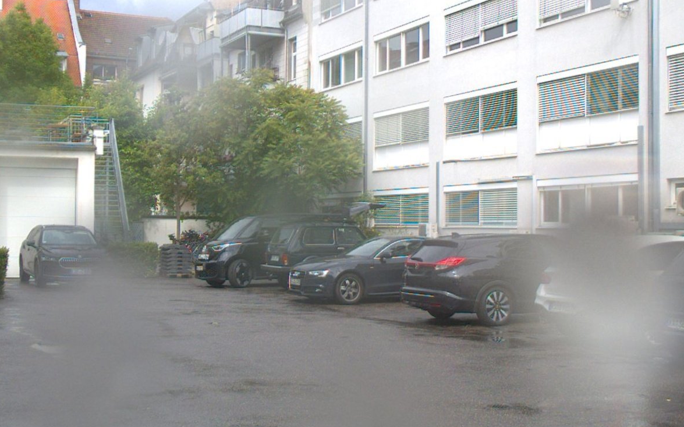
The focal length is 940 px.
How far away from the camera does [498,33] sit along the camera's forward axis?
36233mm

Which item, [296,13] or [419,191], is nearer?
[419,191]

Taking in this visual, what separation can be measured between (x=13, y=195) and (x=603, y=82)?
59.9ft

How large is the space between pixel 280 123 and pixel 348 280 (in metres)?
19.5

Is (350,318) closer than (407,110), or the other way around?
(350,318)

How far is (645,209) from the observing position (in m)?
25.8

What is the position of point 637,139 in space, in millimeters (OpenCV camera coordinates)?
(8088, -1926, 26349)

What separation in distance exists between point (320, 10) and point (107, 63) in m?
33.1

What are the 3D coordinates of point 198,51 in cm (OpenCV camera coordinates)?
(-857, -926, 5574)

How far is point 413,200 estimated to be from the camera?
36.6m

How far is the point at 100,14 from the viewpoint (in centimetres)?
7803

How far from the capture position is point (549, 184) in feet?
96.2

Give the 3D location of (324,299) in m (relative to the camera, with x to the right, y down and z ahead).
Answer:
(-0.39, 1.80, 20.61)

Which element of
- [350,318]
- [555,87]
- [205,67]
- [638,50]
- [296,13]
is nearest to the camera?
[350,318]

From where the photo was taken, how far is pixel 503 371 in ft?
34.9

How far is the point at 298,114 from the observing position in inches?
1490

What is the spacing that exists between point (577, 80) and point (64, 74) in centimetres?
4263

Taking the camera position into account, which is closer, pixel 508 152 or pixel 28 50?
pixel 508 152

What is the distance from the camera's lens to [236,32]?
4754 centimetres

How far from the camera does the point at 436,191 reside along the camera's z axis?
35.0 metres

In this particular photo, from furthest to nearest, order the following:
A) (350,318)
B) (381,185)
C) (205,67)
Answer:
(205,67), (381,185), (350,318)

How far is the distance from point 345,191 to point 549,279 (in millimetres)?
28097

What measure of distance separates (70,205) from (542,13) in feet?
52.5
